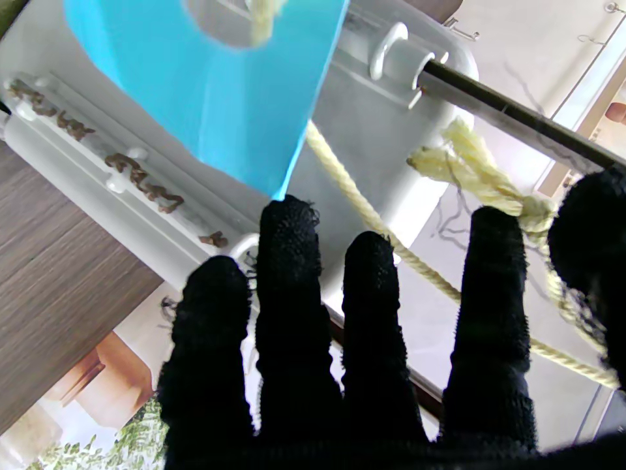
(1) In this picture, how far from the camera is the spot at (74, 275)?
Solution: approx. 457 millimeters
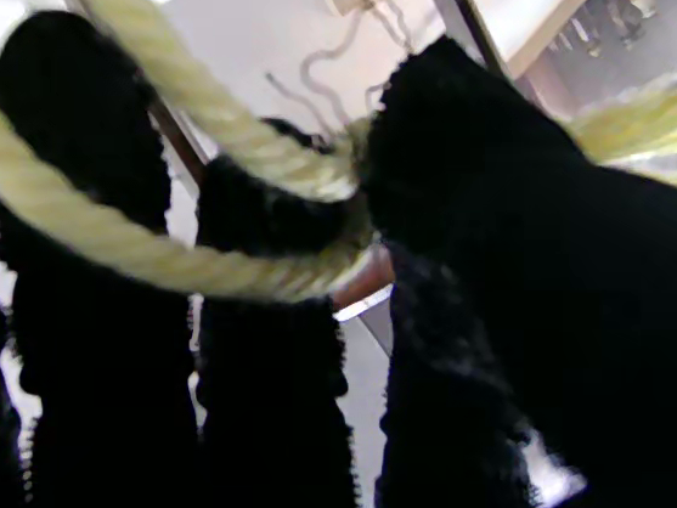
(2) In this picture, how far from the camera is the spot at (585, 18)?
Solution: approx. 921 millimeters
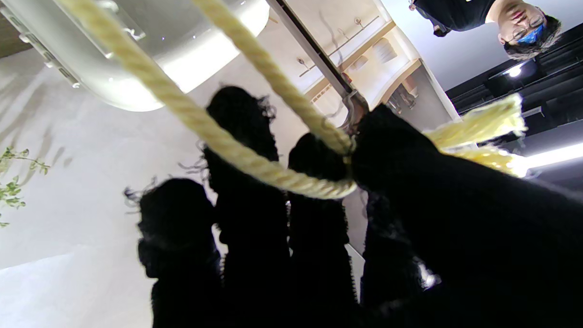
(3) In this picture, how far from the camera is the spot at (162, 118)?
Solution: approx. 505 millimeters
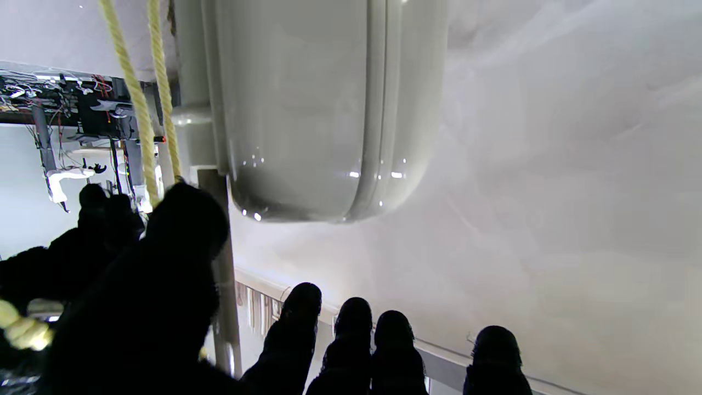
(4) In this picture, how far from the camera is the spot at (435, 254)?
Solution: approx. 426 millimeters
